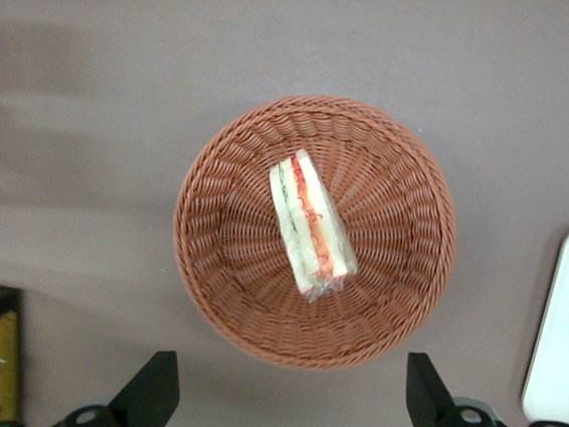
What's the distance between the gripper's fingertips and the round reddish-brown wicker basket at <383, 178>? I need it in m. No need to be exact. Digits only.
Answer: 0.30
Determine the left-right offset of the triangular plastic-wrapped sandwich at <320, 252> from the fingertips. I need it in m. No need to be exact.
Answer: 0.01 right
Moving forward 0.28 m along where it's aimed, does the hand stay short of the triangular plastic-wrapped sandwich at <320, 252>? Write 1 for yes and 0 for no.
Answer: 0
